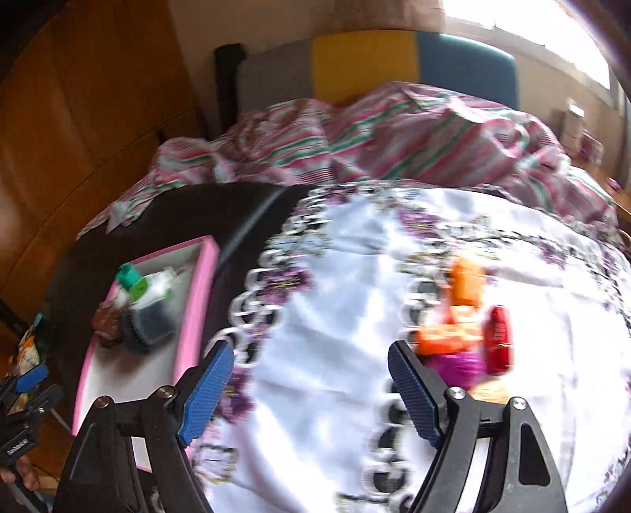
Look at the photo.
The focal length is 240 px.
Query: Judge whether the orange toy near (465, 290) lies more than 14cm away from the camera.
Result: Yes
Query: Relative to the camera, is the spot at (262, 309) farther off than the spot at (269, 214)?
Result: No
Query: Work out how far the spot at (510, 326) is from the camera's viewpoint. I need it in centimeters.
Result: 19.2
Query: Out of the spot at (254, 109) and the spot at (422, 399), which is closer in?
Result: spot at (422, 399)
